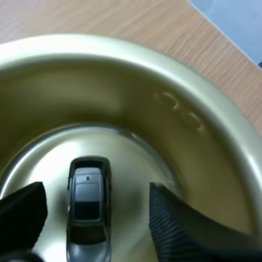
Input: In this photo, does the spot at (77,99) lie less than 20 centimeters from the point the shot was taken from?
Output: Yes.
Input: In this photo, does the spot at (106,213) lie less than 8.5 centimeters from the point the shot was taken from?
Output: No.
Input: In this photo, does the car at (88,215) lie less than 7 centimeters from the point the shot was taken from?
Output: No.
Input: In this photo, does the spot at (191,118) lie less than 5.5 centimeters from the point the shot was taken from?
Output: No.
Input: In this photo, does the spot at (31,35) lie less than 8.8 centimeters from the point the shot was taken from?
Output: No.
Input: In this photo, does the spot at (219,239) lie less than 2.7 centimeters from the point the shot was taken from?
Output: No.
